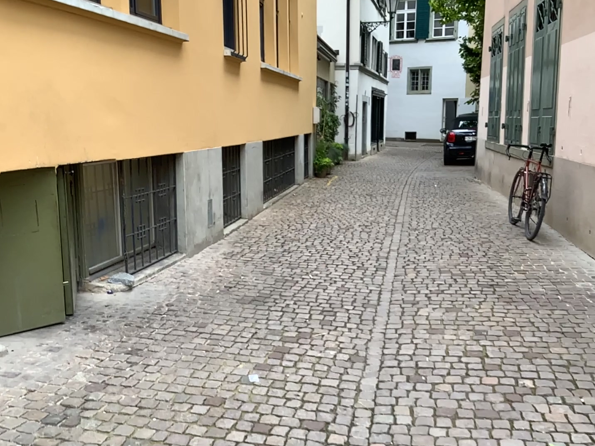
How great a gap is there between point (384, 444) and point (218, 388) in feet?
3.24

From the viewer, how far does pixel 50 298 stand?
4.44 m

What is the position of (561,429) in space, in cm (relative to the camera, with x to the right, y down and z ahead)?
(121, 94, 303)

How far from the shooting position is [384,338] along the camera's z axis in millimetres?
4322

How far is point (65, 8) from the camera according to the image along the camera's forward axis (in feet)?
14.1

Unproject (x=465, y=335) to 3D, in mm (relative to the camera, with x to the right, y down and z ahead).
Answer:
(1092, 734, 4321)

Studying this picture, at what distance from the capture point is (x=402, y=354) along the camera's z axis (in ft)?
13.2

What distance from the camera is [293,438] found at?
9.90ft

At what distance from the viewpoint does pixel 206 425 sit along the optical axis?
3104mm

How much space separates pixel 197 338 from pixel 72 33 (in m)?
2.17

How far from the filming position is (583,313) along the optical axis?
475cm

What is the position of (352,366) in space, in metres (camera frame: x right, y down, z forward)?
(0.32, 0.84, 3.86)

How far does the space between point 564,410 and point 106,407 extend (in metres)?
2.23

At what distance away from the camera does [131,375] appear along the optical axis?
3.63 meters

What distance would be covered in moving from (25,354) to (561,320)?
348cm

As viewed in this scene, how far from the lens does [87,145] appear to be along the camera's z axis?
4616mm

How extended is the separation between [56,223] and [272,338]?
1634 millimetres
